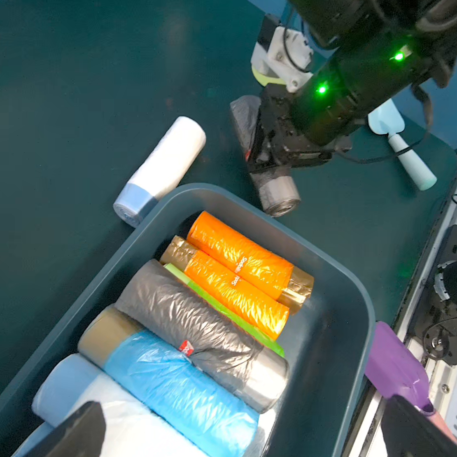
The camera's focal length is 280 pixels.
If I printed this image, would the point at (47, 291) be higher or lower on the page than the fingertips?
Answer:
Higher.
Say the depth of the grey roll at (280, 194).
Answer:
Approximately 13.0in.
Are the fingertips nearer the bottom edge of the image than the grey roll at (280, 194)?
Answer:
Yes.
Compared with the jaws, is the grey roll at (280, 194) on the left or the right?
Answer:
Right.
